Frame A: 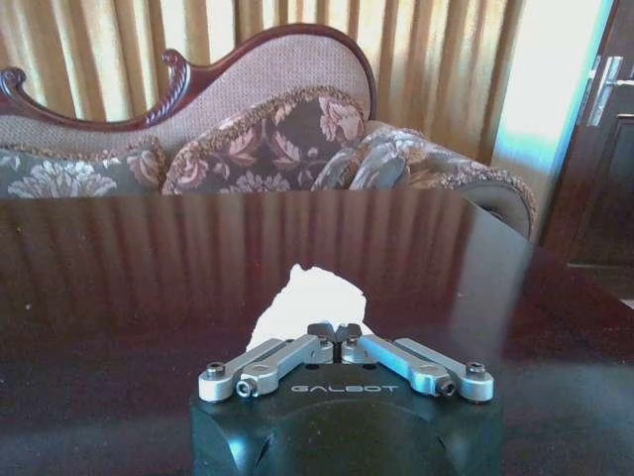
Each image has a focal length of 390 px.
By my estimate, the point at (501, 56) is 2.18 m from the camera.
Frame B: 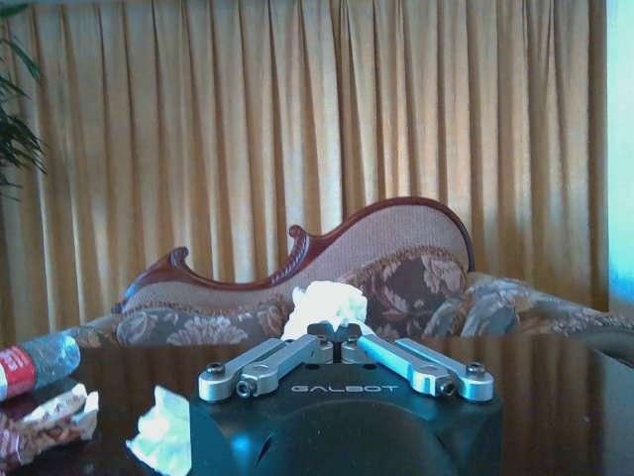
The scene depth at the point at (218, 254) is 2.37 m.
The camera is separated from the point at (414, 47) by 2.30 m.
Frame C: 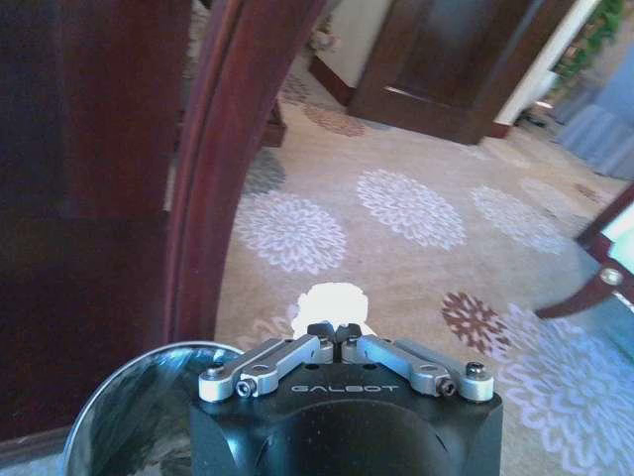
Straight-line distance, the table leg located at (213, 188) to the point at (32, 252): 0.47 m.
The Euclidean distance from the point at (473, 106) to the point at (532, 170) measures 0.58 m.
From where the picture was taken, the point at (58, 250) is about 0.68 m away.
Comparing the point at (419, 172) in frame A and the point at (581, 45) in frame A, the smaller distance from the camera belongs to the point at (419, 172) in frame A.
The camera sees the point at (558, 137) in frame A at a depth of 1.56 m.
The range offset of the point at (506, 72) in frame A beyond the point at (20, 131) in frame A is 0.83 m.
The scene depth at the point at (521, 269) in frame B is 2.31 m.
